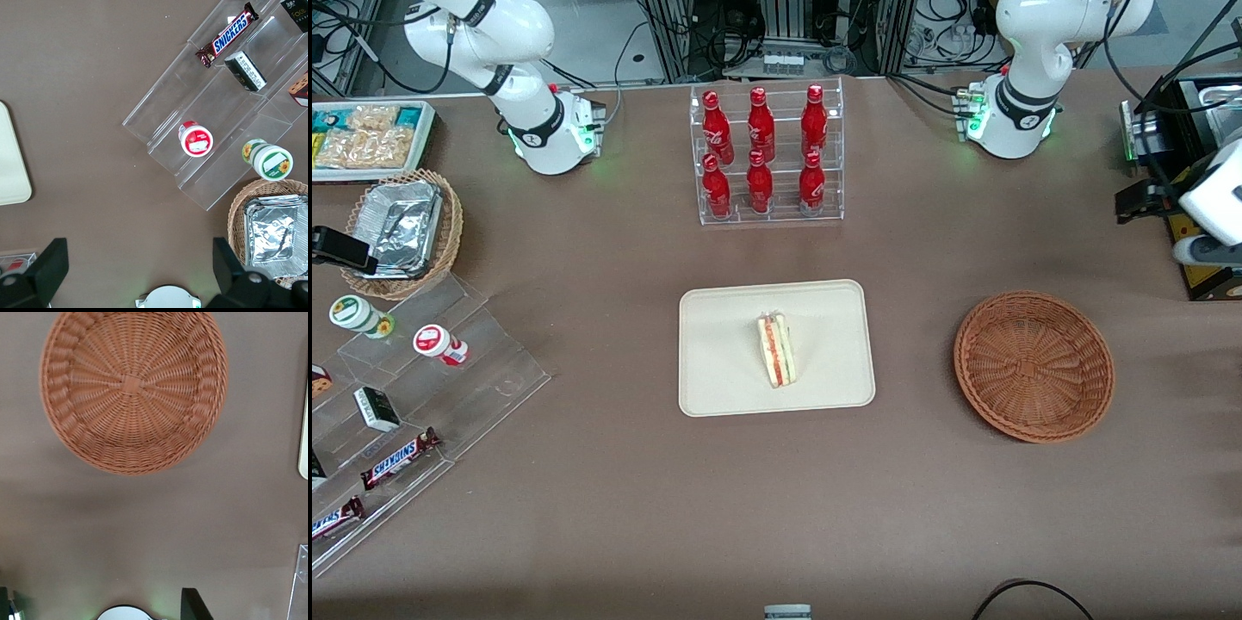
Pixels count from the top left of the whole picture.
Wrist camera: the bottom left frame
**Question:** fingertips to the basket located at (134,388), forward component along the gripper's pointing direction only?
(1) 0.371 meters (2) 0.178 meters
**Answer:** 1

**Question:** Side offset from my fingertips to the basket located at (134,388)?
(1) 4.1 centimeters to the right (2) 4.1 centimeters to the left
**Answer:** 1

